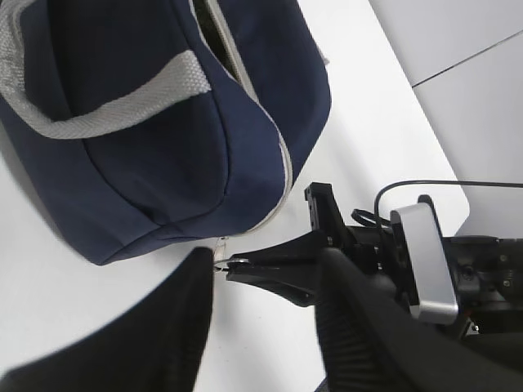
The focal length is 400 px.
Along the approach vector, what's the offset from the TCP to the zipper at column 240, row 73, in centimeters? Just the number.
17.0
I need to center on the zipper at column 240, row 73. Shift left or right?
left
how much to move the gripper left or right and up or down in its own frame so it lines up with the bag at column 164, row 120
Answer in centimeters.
left 5.1, up 3.0
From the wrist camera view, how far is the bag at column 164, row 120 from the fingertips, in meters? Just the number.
0.113
